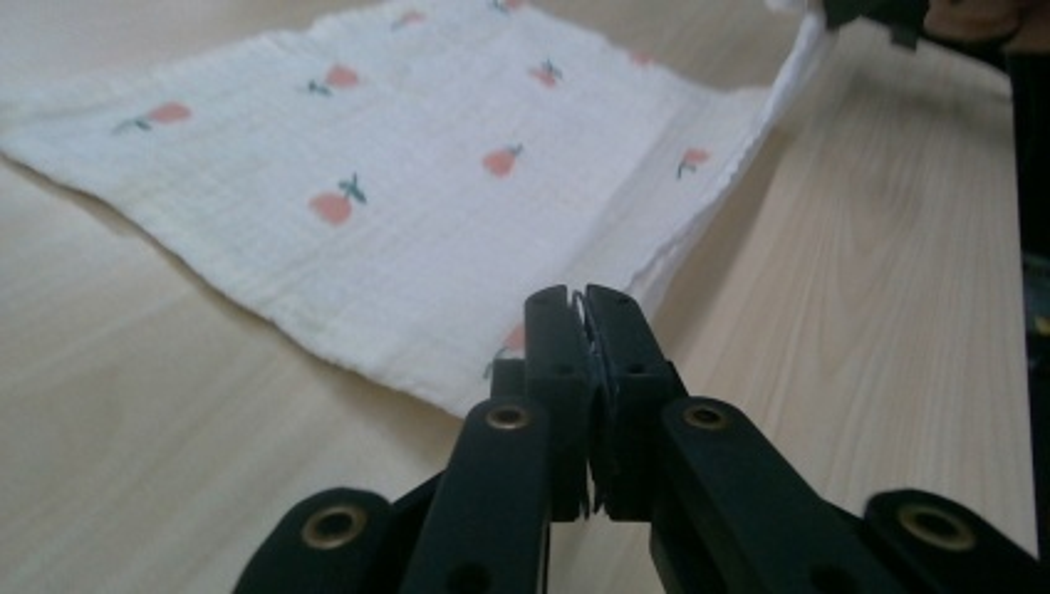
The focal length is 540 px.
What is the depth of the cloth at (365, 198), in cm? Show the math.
Actual span ≈ 25.9 cm
Edges: (49, 176), (698, 223)
Span in pixels = √((698 - 49)² + (223 - 176)²) = 651 px
Depth = focal length · actual span / span in pixels = 540 · 25.9 / 651 = 21.5 cm
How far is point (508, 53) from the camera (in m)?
0.318
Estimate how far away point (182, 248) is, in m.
0.187
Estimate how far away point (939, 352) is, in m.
0.217
